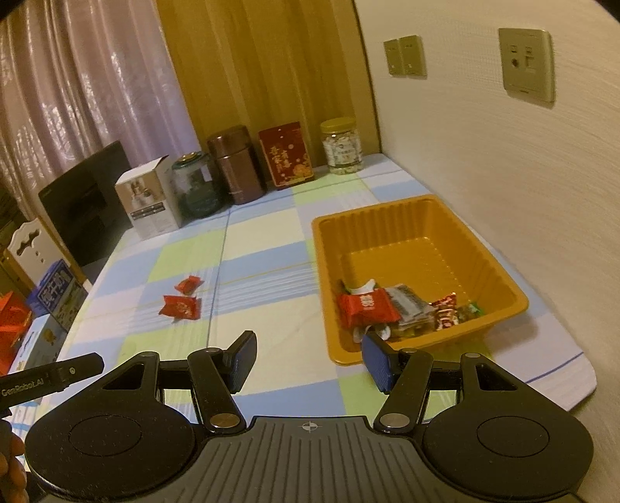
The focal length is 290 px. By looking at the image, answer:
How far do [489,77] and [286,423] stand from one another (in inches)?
17.16

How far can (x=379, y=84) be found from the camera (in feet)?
2.12

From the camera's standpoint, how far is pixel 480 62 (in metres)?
0.27

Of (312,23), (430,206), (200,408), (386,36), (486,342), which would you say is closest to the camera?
(200,408)

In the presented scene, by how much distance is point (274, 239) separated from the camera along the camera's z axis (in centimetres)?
57.0

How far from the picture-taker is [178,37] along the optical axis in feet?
1.71

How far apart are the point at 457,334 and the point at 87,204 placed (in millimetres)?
1119

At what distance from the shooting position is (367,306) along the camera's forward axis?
310mm

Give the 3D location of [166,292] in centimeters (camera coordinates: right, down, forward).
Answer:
(-27.4, 4.8, 51.6)

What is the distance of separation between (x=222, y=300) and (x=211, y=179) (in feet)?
1.27

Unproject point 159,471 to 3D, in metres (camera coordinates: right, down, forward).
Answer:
(-0.027, 0.037, 0.038)

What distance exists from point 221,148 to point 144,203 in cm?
24.8

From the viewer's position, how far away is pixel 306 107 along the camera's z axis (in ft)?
2.32

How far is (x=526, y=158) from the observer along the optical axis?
270 mm

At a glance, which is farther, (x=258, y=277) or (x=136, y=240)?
(x=136, y=240)

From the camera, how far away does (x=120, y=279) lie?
594mm

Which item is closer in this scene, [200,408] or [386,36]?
[200,408]
